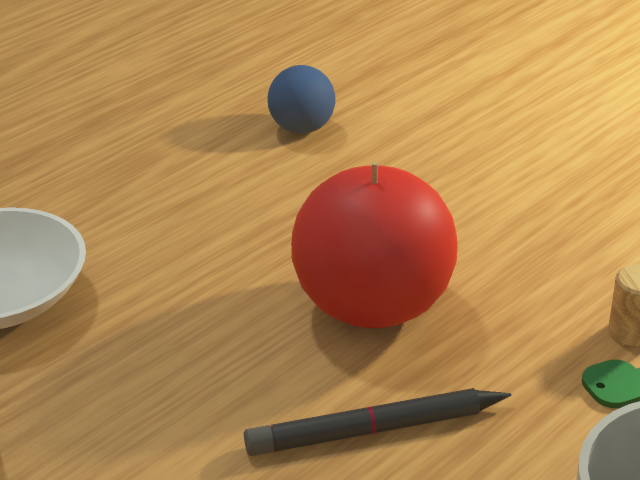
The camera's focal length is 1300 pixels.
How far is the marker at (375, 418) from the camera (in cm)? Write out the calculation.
Physical size ≈ 11.9 cm
Edge pixels: (245, 443), (510, 394)
Size in the image = √((510 - 245)² + (443 - 394)²) = 269 px
Distance = focal length · physical size / size in the image = 1300 · 11.9 / 269 = 57.5 cm
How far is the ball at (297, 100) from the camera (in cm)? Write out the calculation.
Physical size ≈ 3.9 cm
Edge pixels: (269, 110), (333, 88)
Size in the image = √((333 - 269)² + (110 - 88)²) = 68 px
Distance = focal length · physical size / size in the image = 1300 · 3.9 / 68 = 74.6 cm
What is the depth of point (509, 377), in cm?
59.3
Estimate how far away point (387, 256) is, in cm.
57.6
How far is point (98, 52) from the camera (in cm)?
85.4
